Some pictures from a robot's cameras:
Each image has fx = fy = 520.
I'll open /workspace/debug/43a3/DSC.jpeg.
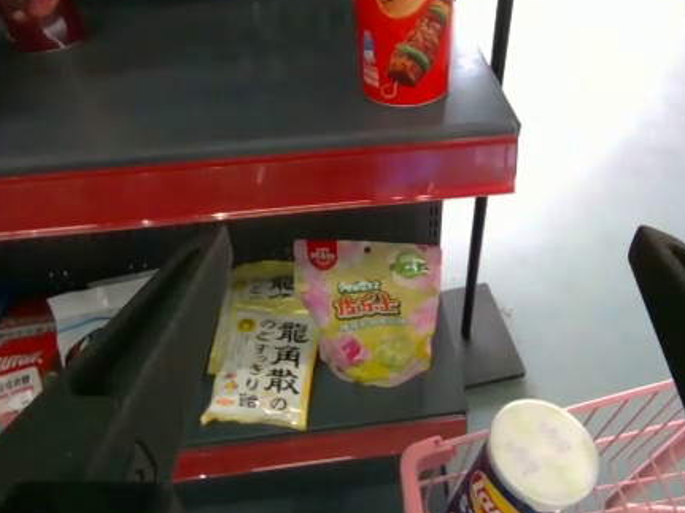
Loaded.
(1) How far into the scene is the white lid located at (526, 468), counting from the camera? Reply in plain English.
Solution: Roughly 0.301 m from the viewpoint.
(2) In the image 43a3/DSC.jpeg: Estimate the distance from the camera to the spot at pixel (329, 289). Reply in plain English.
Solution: Approximately 0.615 m.
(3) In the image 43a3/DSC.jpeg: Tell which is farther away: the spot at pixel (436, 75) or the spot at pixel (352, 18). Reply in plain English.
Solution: The spot at pixel (352, 18), by depth.
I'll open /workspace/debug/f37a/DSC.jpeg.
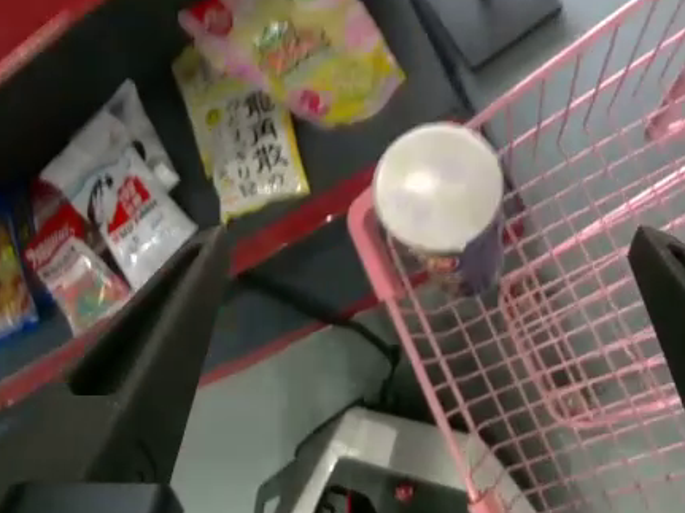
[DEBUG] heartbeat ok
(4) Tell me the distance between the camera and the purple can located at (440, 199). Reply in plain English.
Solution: 0.273 m, roughly.
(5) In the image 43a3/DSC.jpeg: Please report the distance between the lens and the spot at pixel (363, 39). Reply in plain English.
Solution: Estimated at 0.349 m.
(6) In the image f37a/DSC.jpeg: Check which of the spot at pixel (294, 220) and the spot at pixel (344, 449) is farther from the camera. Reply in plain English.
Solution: The more distant is the spot at pixel (344, 449).
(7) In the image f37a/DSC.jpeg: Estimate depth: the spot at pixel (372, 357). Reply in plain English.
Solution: Depth: 1.130 m.
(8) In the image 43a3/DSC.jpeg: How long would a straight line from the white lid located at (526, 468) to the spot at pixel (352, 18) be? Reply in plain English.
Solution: ~0.422 m
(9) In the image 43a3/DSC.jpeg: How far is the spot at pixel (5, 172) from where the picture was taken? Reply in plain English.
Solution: The spot at pixel (5, 172) sits about 0.351 m away.
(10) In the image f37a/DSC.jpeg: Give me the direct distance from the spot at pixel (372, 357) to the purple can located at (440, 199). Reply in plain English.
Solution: ~0.892 m
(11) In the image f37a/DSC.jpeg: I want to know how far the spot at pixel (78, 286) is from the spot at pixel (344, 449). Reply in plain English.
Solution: approx 0.500 m
